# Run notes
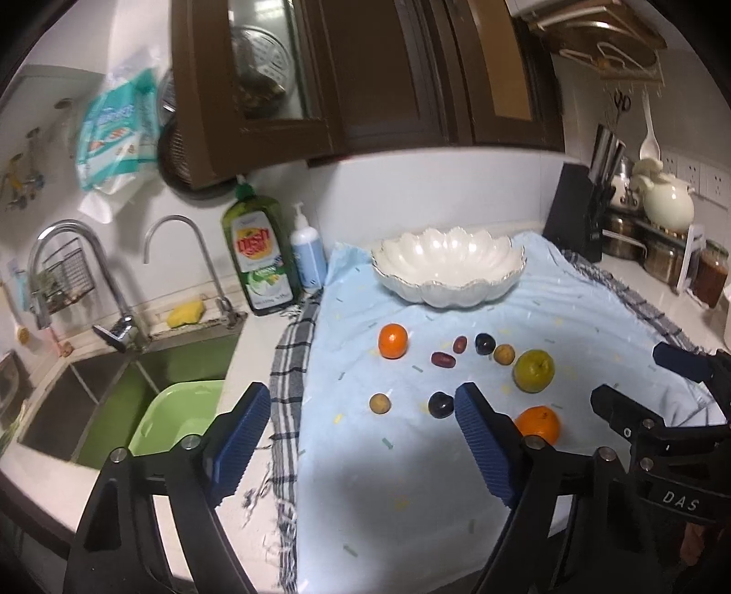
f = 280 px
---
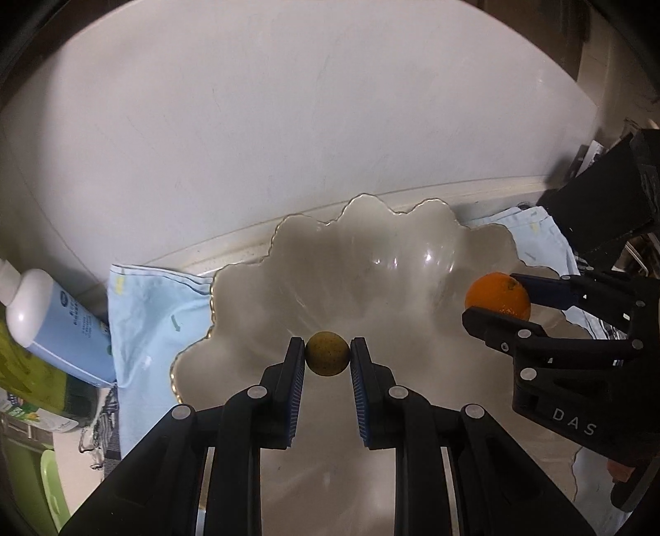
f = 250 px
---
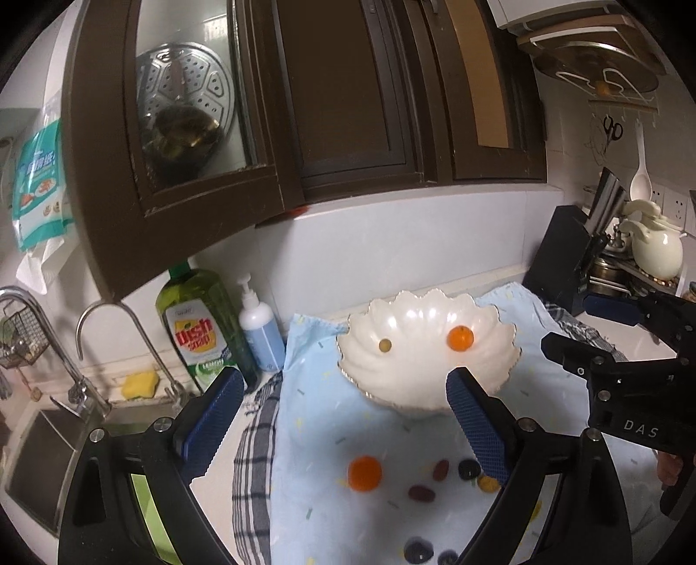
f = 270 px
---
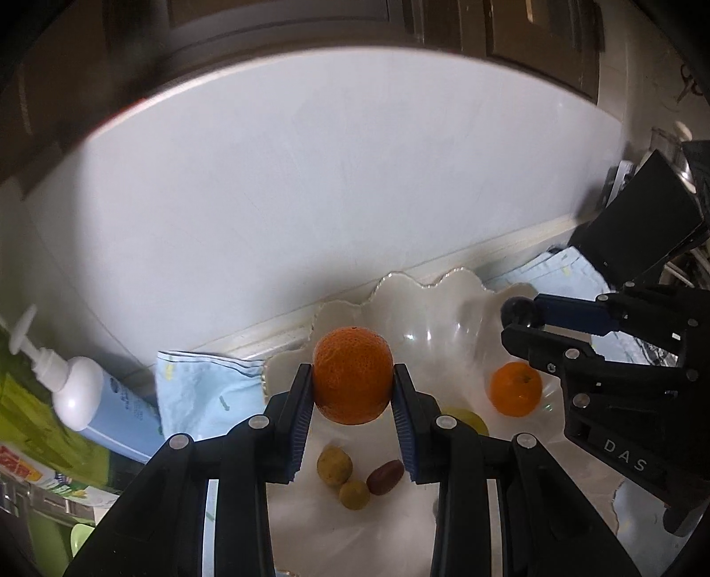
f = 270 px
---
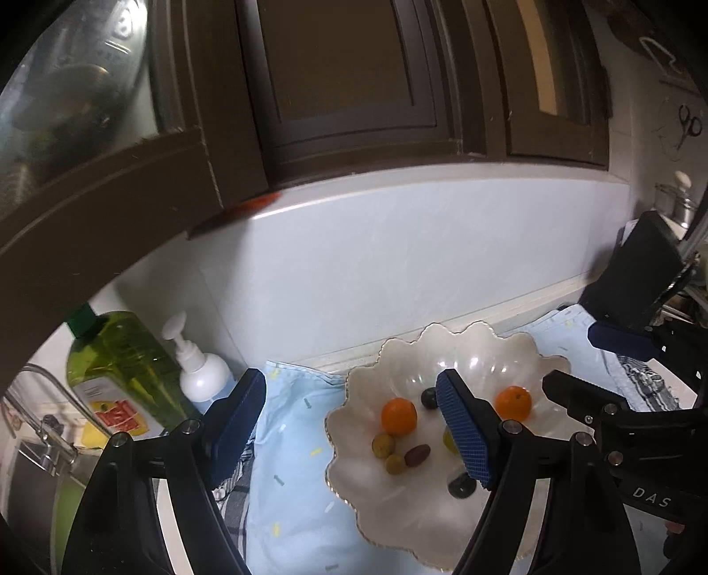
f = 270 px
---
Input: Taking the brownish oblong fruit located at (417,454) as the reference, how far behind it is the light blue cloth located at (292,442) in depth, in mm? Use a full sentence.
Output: Taking the brownish oblong fruit located at (417,454) as the reference, the light blue cloth located at (292,442) is farther away by 48 millimeters.
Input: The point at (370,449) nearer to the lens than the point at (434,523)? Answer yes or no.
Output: No
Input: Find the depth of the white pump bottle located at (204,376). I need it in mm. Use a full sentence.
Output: The white pump bottle located at (204,376) lies at roughly 239 millimeters from the camera.
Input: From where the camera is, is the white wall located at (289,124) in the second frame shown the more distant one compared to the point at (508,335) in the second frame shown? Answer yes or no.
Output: Yes
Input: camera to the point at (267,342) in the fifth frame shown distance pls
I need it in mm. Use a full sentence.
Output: Judging by eye, the point at (267,342) in the fifth frame shown is 310 millimeters from the camera.
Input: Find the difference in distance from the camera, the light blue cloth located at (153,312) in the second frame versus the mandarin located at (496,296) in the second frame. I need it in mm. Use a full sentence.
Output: The depth gap between the mandarin located at (496,296) in the second frame and the farther light blue cloth located at (153,312) in the second frame is 49 millimeters.
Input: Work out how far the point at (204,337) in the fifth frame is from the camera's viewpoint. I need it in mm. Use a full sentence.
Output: From where the picture was taken, the point at (204,337) in the fifth frame is about 285 millimeters away.
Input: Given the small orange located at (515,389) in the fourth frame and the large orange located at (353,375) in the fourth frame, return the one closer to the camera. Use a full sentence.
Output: Between the small orange located at (515,389) in the fourth frame and the large orange located at (353,375) in the fourth frame, the lens is nearest to the large orange.
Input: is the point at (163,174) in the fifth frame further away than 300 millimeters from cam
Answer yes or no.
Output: No
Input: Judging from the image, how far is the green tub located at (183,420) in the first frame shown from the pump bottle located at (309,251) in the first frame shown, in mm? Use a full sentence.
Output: The distance from the green tub located at (183,420) in the first frame shown to the pump bottle located at (309,251) in the first frame shown is 519 millimeters.
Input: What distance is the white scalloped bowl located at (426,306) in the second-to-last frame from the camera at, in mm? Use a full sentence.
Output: The white scalloped bowl located at (426,306) in the second-to-last frame sits 231 millimeters from the camera.
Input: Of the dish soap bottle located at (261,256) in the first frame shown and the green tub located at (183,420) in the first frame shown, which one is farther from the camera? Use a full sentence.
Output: Comparing the dish soap bottle located at (261,256) in the first frame shown and the green tub located at (183,420) in the first frame shown, the more distant object is the green tub.
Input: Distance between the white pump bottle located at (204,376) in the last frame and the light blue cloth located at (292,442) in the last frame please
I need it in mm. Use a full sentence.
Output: The straight-line distance between the white pump bottle located at (204,376) in the last frame and the light blue cloth located at (292,442) in the last frame is 136 millimeters.
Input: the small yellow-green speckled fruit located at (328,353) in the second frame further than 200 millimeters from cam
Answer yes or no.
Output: No
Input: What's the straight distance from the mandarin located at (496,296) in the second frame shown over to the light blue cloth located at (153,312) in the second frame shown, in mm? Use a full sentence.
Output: A straight line from the mandarin located at (496,296) in the second frame shown to the light blue cloth located at (153,312) in the second frame shown would be 248 millimeters long.
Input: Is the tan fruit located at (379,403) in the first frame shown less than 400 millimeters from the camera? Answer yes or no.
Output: Yes
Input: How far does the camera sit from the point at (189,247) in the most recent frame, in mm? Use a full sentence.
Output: The depth at the point at (189,247) in the most recent frame is 229 millimeters.
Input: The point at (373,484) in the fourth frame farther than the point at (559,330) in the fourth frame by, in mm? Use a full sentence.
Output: The additional distance from the camera to the point at (373,484) in the fourth frame, beyond the point at (559,330) in the fourth frame, is 27 millimeters.
